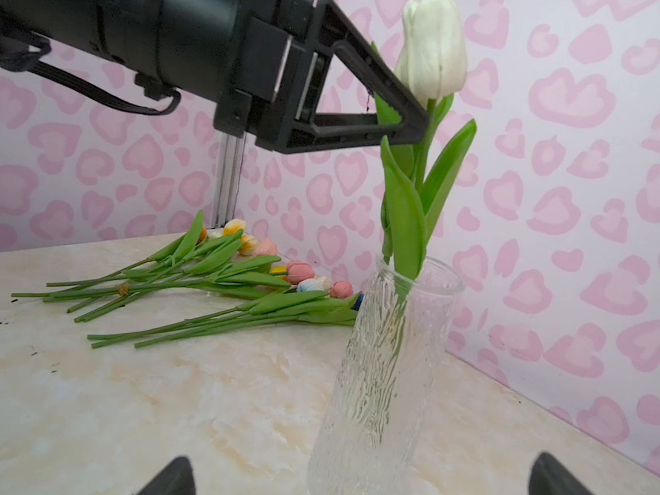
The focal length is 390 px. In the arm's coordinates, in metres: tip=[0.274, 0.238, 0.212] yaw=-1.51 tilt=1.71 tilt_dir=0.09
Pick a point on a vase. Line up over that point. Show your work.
Vase: pixel (379, 406)
Spot straight below the gripper: below the image
Error right in the image ≈ 0.042 m
Error up in the image ≈ 0.157 m
Image right, in the arm's axes = (cos(yaw), sin(yaw)) = (cos(-1.51), sin(-1.51)) = (0.061, -0.998)
Image up, in the arm's axes = (-sin(yaw), cos(yaw)) = (0.998, 0.061)
Move = error right × image right + error up × image up = 0.042 × (0.061, -0.998) + 0.157 × (0.998, 0.061) = (0.159, -0.032) m
Target = tip + move = (0.274, 0.238) + (0.159, -0.032) = (0.433, 0.206) m
Distance to move = √(0.159² + (-0.032)²) = 0.162 m
Already lined up (within 0.02 m)? 0.162 ≥ 0.02, so no
